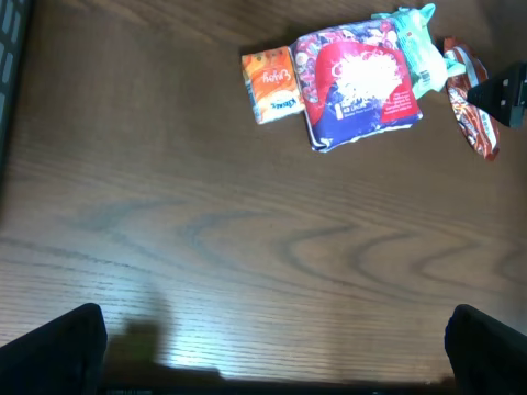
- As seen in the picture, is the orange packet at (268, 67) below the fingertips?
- no
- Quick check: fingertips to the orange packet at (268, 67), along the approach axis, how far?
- 0.337 m
